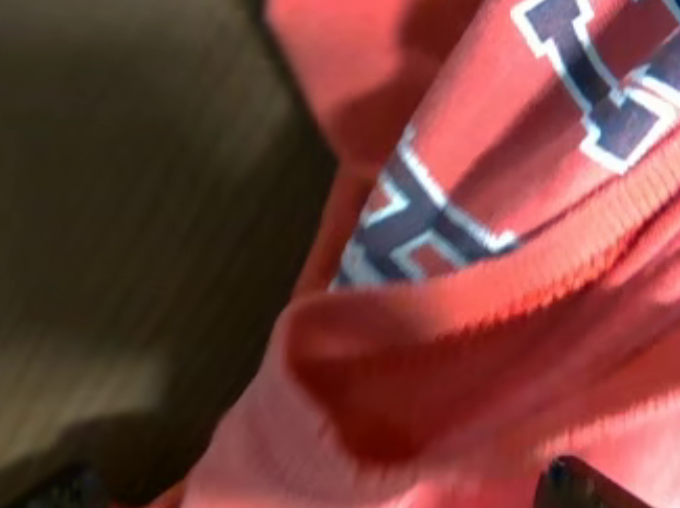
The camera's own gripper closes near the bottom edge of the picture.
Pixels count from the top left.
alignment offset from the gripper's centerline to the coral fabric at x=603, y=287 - Right 1.9 inches / up 0.6 inches.
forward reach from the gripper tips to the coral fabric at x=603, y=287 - 1.2 inches.
